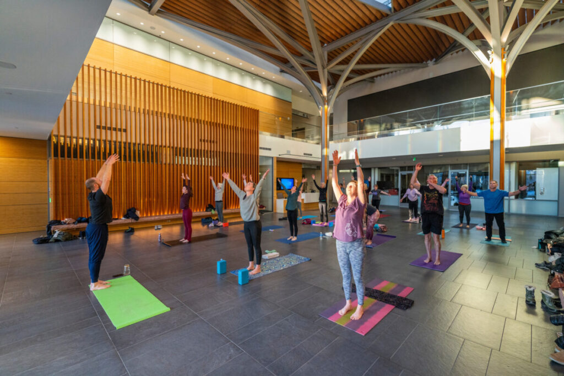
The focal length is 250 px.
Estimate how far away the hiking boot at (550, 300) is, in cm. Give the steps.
Opposite edges: (549, 291), (549, 313)
Actual span ≈ 28.9 cm
Span in pixels = 313 - 291 = 22 px
Depth = focal length * actual span / span in pixels = 250 * 28.9 / 22 = 328.4 cm
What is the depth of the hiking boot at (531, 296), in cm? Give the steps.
Opposite edges: (529, 285), (530, 306)
Actual span ≈ 28.7 cm
Span in pixels = sqrt((530 - 529)^2 + (306 - 285)^2) = 21 px
Depth = focal length * actual span / span in pixels = 250 * 28.7 / 21 = 341.7 cm
